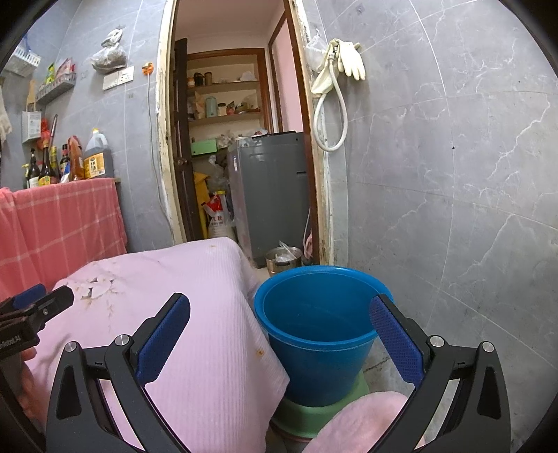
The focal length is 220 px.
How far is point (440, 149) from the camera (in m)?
0.456
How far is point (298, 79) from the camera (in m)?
0.946
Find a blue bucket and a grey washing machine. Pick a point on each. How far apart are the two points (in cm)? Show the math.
Blue bucket: at (313, 310), depth ≈ 52.4 cm
Grey washing machine: at (268, 179), depth ≈ 130.0 cm
Offset in the image plane ≈ 54.6 cm
Depth offset = 130.0 - 52.4 = 77.6 cm
Distance = √(offset in the image plane² + depth offset²) = √(54.6² + 77.6²) = 94.9 cm
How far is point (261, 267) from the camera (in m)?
1.434
